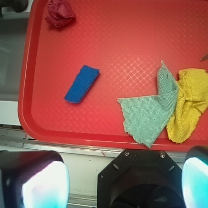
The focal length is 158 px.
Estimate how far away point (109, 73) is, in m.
0.279
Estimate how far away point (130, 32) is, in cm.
28.3
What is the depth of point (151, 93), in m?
0.273
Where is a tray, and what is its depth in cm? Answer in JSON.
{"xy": [132, 15], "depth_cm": 28.5}
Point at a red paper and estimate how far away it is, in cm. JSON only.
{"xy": [60, 11], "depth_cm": 25.1}
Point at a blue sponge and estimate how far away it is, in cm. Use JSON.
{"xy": [82, 84], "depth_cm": 25.9}
